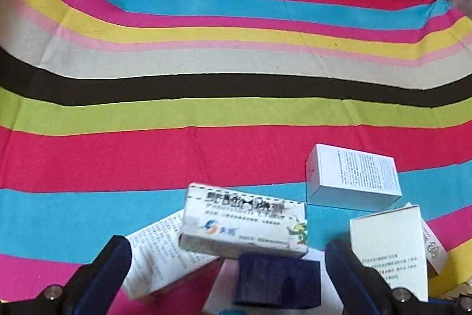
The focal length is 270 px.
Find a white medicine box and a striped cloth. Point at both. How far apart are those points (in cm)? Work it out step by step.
White medicine box: at (244, 226), depth ~ 14.1 cm
Striped cloth: at (182, 138), depth ~ 24.6 cm
Gap across the image ~ 7.9 cm
Depth gap = 24.6 - 14.1 = 10.5 cm
Total distance = sqrt(gap across the image**2 + depth gap**2) = sqrt(7.9**2 + 10.5**2) = 13.1 cm
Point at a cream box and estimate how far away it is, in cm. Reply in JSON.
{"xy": [388, 253], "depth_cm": 13.5}
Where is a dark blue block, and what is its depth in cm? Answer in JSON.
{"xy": [279, 281], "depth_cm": 13.2}
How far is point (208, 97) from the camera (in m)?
0.279
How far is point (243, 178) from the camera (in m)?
0.229
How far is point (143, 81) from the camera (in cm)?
28.5
